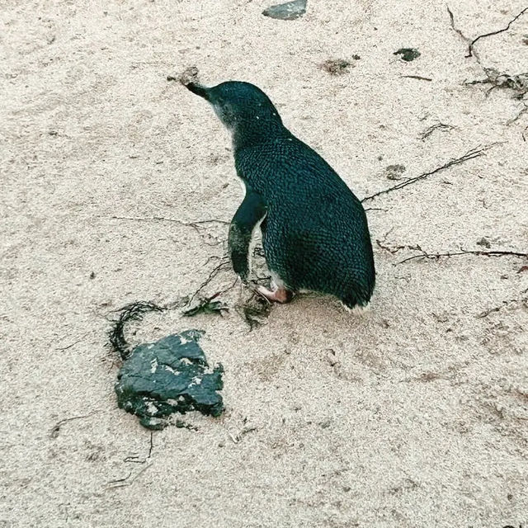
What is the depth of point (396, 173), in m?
2.96
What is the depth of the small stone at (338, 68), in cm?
356.4
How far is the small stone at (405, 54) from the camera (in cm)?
357.4
